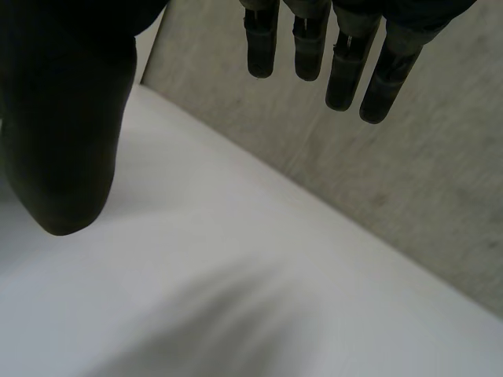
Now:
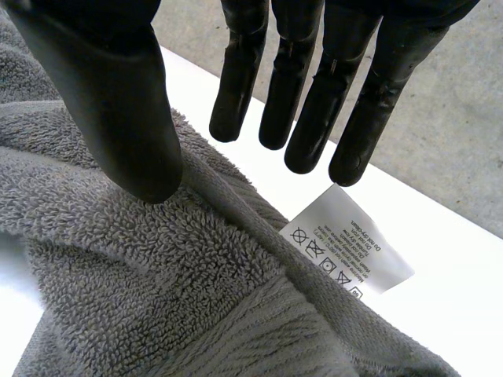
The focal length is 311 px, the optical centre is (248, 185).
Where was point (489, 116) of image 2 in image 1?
[478, 202]
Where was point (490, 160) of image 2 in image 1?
[481, 241]
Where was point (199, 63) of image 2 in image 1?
[219, 128]
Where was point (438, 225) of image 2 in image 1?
[436, 299]
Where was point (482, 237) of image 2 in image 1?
[477, 313]
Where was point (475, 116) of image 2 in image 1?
[467, 201]
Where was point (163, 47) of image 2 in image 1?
hidden
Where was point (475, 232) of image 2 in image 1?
[470, 308]
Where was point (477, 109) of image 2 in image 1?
[468, 195]
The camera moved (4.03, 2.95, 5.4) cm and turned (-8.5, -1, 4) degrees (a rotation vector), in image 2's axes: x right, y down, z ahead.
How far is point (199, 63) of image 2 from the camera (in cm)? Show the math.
Match in image 1: (219, 128)
Lens distortion: small
With the camera's turn undone = (219, 128) rotated by (8.5, 1, -4) degrees = (218, 81)
Shift in x = 218 - 199 = 19 px
Pixels from centre = 218 - 248 = -30 px
Depth = (focal length * move right - pixels from centre * move ahead) / shift = (311 * 4.03 - (-30) * 5.4) / 19 = (1253.33 - (-162)) / 19 = 1415.33 / 19 = 74.5 cm
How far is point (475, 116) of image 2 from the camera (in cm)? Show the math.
Match in image 1: (467, 201)
Lens distortion: small
With the camera's turn undone = (467, 201) rotated by (8.5, 1, -4) degrees = (476, 139)
Shift in y = 139 - 116 = 23 px
Pixels from centre = 139 - 185 = -46 px
Depth = (focal length * move down - pixels from centre * move ahead) / shift = (311 * 2.95 - (-46) * 5.4) / 23 = (917.45 - (-248.4)) / 23 = 1165.85 / 23 = 50.7 cm
